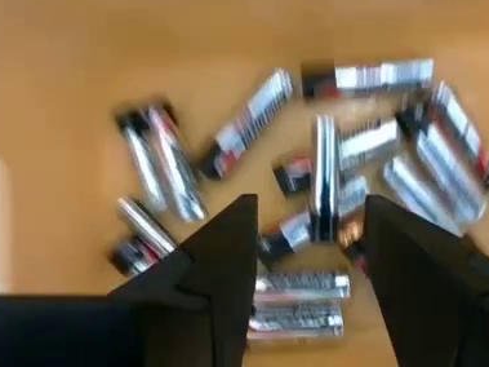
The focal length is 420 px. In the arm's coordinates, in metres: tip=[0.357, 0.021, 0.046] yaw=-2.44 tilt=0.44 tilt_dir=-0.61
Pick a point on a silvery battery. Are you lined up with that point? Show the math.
Silvery battery: pixel (410, 186)
Spot straight below the gripper: (319, 194)
Error right in the image ≈ 0.033 m
Error up in the image ≈ 0.003 m
Image right, in the arm's axes = (cos(yaw), sin(yaw)) = (cos(-2.44), sin(-2.44)) = (-0.764, -0.645)
Image up, in the arm's axes = (-sin(yaw), cos(yaw)) = (0.645, -0.764)
Move = error right × image right + error up × image up = 0.033 × (-0.764, -0.645) + 0.003 × (0.645, -0.764) = (-0.023, -0.024) m
Goal = tip + move = (0.357, 0.021) + (-0.023, -0.024) = (0.334, -0.003) m
Distance to move = √((-0.023)² + (-0.024)²) = 0.033 m
Lined up (within 0.02 m)? 0.033 ≥ 0.02, so no
